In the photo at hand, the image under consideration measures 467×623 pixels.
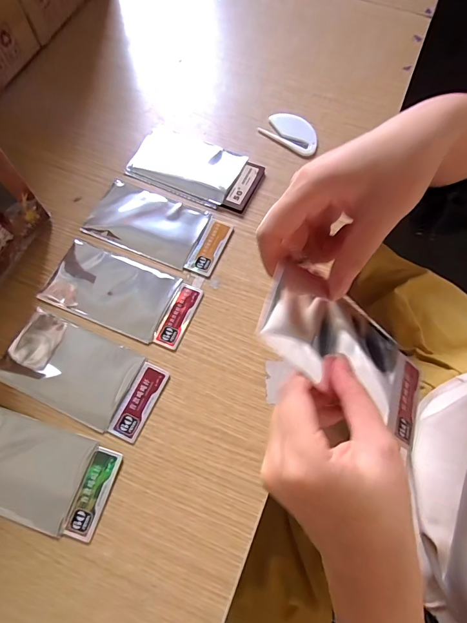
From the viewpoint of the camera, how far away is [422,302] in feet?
1.793

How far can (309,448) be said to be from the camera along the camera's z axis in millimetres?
179

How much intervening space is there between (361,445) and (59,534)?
0.240 m

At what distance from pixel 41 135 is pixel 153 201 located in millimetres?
170

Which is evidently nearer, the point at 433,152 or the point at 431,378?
the point at 433,152

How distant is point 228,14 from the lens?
0.521 metres

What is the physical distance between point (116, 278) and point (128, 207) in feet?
0.279

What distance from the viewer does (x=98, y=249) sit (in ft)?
1.231

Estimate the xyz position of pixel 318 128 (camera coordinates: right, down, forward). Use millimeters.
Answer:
(102, -220, 439)

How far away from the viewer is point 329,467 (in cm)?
17.7

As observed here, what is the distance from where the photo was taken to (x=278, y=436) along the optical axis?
19.4 centimetres

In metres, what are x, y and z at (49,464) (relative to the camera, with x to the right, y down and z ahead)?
(-0.149, 0.124, 0.296)

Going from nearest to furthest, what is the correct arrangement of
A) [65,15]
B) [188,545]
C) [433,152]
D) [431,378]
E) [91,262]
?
[433,152]
[188,545]
[91,262]
[431,378]
[65,15]

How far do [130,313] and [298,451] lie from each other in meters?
0.227

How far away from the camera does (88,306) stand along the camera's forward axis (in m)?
0.353

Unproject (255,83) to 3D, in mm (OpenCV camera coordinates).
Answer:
(28, -296, 473)

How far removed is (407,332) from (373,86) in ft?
1.093

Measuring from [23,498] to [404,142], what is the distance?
14.48 inches

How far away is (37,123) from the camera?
437 millimetres

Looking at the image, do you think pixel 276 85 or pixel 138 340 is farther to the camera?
pixel 276 85

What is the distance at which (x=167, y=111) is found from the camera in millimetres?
451

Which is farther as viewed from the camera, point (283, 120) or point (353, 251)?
point (283, 120)

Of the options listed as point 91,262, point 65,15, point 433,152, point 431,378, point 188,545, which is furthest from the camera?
point 65,15
